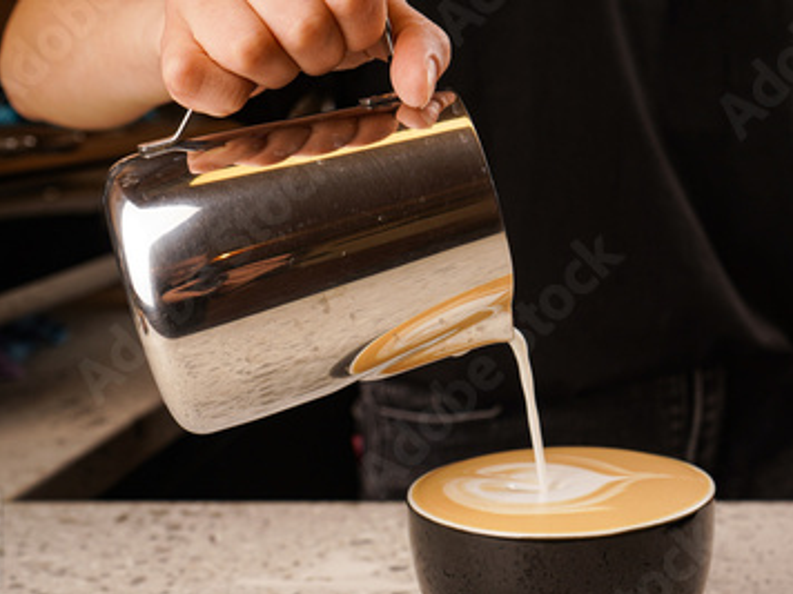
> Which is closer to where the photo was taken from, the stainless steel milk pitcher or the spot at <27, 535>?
The stainless steel milk pitcher
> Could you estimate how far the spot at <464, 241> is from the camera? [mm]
565 millimetres
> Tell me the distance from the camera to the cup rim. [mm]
543 millimetres
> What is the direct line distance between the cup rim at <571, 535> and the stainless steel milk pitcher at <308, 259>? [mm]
117 millimetres
